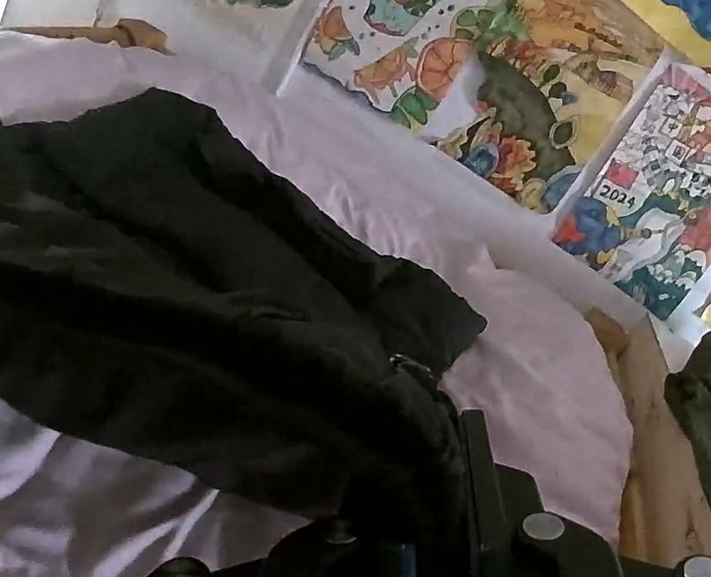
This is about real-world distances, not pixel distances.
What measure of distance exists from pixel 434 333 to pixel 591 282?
435mm

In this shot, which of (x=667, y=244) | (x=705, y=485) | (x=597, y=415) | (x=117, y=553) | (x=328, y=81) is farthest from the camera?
(x=328, y=81)

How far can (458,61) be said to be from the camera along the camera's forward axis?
2.616ft

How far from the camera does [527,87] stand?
2.531 ft

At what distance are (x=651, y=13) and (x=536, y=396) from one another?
0.623 metres

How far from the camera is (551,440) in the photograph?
0.478 metres

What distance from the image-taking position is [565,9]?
706 millimetres

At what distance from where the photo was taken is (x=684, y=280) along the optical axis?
2.543 ft

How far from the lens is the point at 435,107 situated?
83.7 cm

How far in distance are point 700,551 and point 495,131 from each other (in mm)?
687

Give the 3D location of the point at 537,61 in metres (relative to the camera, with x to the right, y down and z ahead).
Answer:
(0.281, -0.366, 0.752)

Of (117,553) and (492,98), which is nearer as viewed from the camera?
(117,553)

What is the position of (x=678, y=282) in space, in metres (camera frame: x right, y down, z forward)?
(0.550, -0.010, 0.780)

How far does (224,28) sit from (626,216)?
2.699 ft

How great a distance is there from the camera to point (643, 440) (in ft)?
1.793

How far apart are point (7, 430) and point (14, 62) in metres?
0.490

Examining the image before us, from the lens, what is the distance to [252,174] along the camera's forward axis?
1.775 ft

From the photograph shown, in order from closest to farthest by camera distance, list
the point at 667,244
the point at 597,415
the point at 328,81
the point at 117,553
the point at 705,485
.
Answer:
1. the point at 117,553
2. the point at 705,485
3. the point at 597,415
4. the point at 667,244
5. the point at 328,81

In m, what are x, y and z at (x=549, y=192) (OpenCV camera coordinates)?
(0.317, -0.160, 0.819)

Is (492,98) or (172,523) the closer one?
(172,523)

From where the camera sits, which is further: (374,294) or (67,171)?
(374,294)

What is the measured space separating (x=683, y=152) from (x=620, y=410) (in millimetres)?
462

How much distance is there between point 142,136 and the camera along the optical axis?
53.3 centimetres
